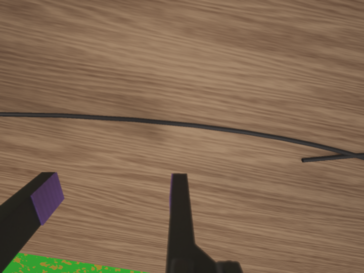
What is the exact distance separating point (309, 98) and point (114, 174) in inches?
6.99

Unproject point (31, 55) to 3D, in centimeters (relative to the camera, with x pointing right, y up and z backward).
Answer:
(-11.0, 6.0, -14.4)

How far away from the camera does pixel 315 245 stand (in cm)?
21.4

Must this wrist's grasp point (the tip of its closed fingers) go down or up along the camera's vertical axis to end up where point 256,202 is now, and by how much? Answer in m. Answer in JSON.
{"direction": "down", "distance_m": 0.035}

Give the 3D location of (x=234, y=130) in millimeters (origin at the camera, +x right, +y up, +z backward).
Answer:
(42, 4, -158)

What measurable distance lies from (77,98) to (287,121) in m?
0.170

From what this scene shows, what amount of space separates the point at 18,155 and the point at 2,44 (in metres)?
0.094

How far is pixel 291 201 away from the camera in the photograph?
7.48 inches

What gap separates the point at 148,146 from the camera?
0.561 ft

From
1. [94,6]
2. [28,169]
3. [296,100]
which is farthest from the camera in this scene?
[28,169]

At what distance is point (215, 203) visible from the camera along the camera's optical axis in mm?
194

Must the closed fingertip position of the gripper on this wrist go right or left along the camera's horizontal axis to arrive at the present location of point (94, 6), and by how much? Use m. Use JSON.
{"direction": "left", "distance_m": 0.019}

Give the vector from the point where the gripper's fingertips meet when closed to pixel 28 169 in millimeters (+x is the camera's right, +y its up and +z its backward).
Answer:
(-108, -2, -71)

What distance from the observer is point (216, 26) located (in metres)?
0.132

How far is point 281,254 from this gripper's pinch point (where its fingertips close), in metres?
0.211

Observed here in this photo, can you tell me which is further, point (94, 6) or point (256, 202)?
point (256, 202)

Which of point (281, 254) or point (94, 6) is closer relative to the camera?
point (94, 6)

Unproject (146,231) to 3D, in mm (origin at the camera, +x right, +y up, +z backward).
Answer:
(-39, -104, -214)

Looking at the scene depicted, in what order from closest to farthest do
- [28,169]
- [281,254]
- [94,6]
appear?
[94,6], [28,169], [281,254]

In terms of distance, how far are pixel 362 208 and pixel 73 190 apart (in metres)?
0.284

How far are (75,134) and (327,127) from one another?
0.210 metres

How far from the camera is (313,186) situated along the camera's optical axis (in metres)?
0.182

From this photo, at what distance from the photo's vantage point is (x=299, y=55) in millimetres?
137

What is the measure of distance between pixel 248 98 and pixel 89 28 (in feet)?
0.411

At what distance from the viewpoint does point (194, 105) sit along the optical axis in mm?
154

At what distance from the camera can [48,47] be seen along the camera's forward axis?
0.462ft
